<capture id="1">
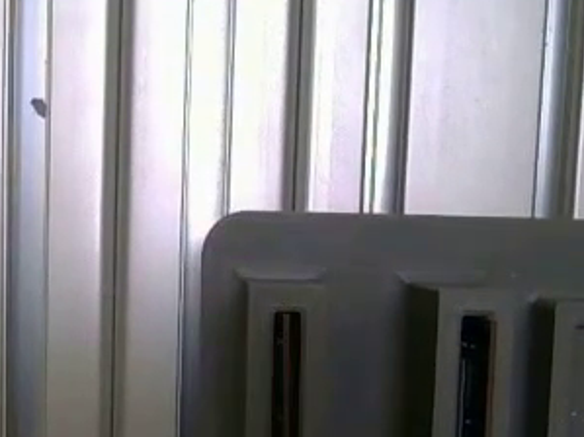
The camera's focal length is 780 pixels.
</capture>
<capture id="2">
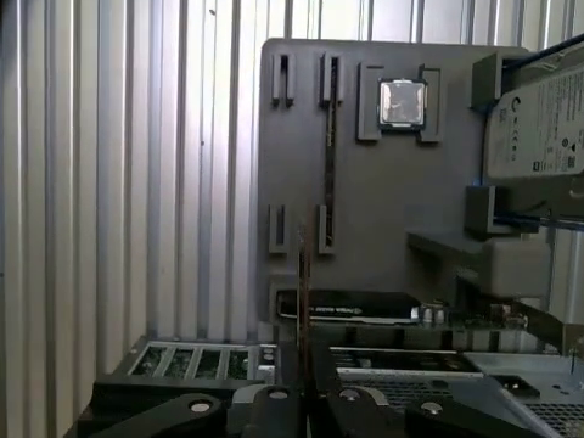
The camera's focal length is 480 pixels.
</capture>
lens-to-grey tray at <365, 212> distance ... 37.0cm
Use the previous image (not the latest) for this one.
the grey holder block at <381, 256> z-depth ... 16.6cm
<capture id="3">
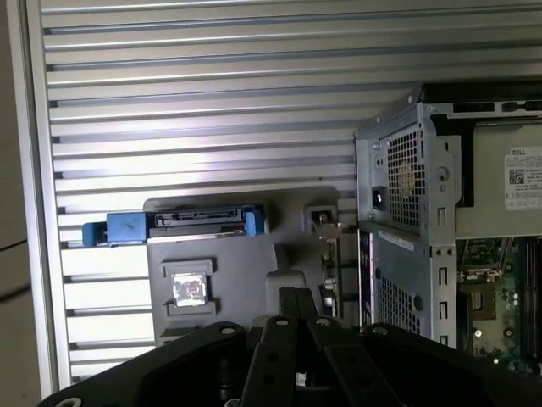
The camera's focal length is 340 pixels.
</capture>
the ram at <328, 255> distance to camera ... 33.5cm
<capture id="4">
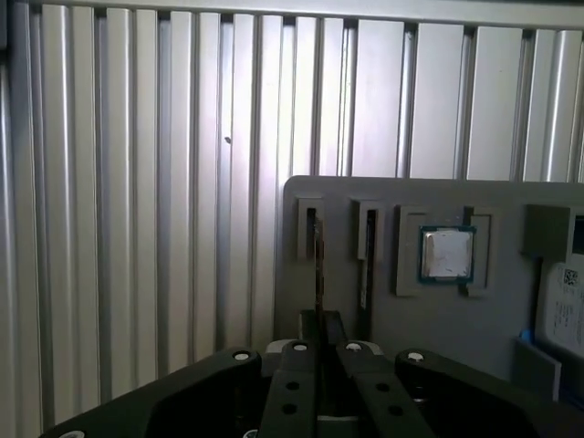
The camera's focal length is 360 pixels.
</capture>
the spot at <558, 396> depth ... 21.1cm
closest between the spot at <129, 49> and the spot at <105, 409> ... the spot at <105, 409>
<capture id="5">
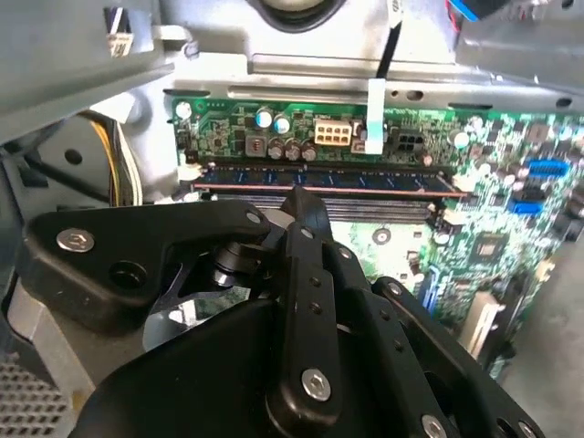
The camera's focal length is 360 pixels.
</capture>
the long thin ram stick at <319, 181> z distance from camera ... 18.4cm
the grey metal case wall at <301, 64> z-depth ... 19.4cm
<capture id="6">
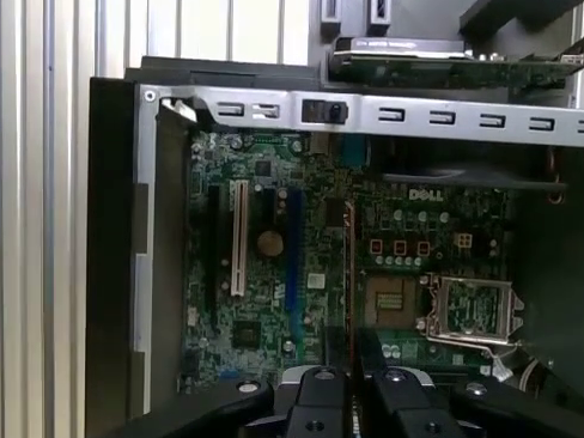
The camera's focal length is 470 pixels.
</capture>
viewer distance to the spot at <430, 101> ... 19.9cm
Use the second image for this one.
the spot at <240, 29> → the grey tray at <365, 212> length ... 16.7cm
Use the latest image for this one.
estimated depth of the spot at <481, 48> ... 35.6cm
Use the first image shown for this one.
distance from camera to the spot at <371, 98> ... 17.7cm
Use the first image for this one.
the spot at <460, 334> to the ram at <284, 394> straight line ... 3.8cm
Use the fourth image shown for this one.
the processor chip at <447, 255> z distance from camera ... 22.5cm
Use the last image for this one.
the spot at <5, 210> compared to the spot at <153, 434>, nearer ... the spot at <153, 434>
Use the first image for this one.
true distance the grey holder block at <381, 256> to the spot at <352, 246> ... 0.7cm
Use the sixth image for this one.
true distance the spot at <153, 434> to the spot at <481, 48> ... 36.1cm
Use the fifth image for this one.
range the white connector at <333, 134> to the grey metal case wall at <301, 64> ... 4.4cm
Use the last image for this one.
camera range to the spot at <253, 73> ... 23.2cm
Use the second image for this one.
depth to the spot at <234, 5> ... 36.0cm
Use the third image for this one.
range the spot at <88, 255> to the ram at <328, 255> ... 26.9cm
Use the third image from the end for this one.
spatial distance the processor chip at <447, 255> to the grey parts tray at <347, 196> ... 7.3cm
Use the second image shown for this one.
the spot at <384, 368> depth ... 33.7cm
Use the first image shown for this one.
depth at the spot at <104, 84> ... 17.1cm
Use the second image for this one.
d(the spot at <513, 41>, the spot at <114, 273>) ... 35.6cm
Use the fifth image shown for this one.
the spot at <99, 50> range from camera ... 11.8cm
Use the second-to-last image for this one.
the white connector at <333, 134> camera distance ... 18.6cm
